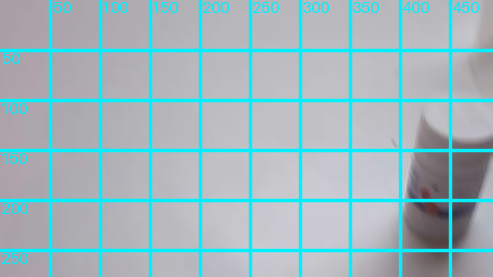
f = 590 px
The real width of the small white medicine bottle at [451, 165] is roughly 32 millimeters.
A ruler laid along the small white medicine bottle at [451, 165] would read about 70 millimeters.
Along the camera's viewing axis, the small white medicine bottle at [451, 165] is 240 millimeters out.
